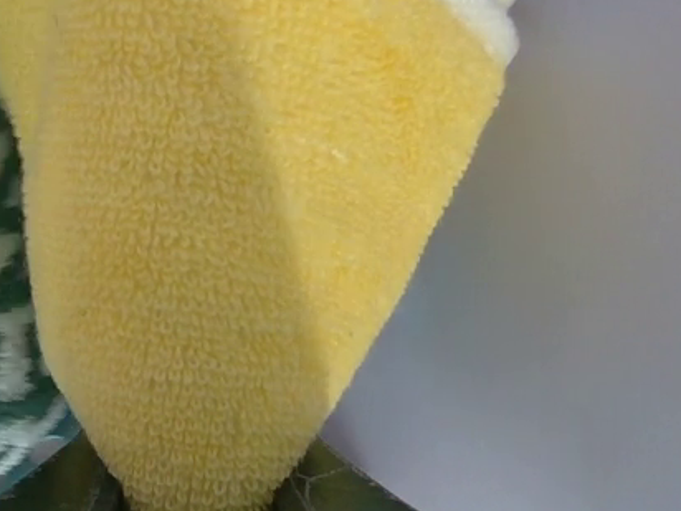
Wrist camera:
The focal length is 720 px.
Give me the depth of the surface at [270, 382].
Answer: approximately 9.4 cm
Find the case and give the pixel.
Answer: I don't see any case in this image.
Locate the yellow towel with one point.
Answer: [220, 212]
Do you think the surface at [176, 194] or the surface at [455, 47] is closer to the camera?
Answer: the surface at [176, 194]
